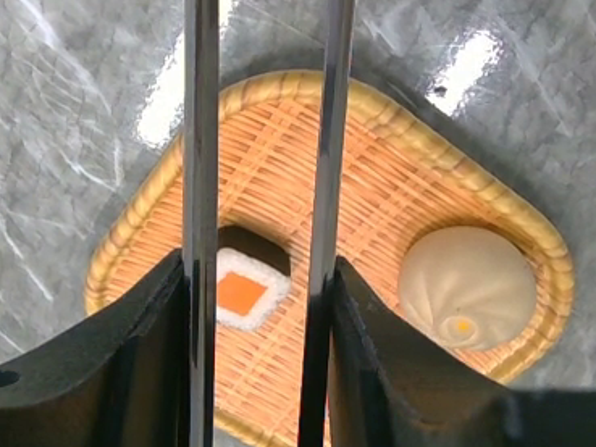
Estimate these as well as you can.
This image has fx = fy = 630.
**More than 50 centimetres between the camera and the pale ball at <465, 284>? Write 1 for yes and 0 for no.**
0

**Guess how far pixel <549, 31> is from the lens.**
25.1 centimetres.

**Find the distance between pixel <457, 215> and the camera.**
27.7 centimetres.

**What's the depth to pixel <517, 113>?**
27.0 centimetres.

